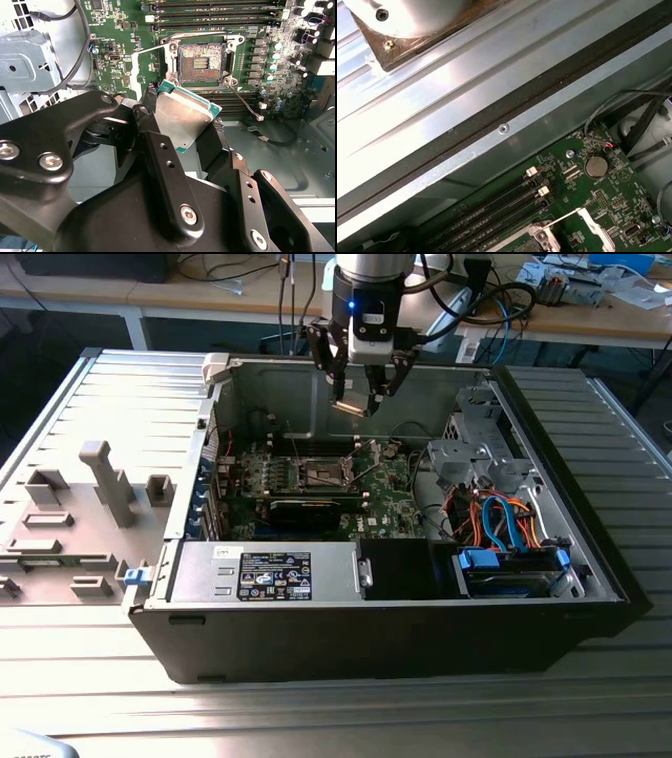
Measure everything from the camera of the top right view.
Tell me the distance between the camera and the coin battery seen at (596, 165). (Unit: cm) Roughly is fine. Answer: 29
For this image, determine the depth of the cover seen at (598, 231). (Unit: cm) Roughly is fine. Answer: 29
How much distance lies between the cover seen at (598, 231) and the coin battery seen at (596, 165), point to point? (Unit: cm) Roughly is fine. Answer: 6
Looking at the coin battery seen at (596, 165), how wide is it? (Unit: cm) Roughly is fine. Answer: 2
